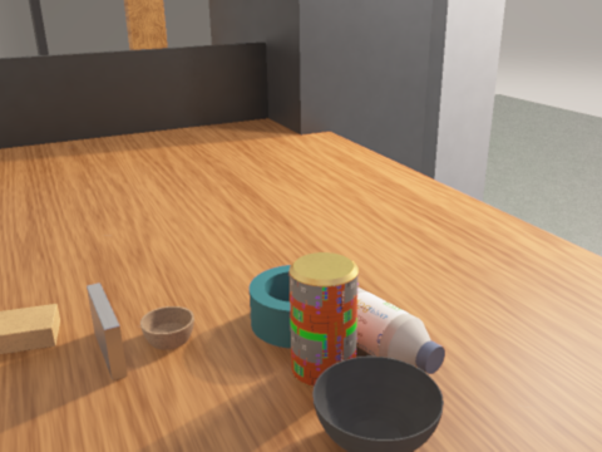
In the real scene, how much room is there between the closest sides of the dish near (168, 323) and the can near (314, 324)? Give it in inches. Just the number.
4.8
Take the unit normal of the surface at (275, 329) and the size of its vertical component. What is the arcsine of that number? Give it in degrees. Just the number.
0
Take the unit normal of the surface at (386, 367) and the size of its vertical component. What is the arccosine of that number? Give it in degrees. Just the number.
79
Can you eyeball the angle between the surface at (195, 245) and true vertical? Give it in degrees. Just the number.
90
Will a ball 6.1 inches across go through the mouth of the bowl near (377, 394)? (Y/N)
N
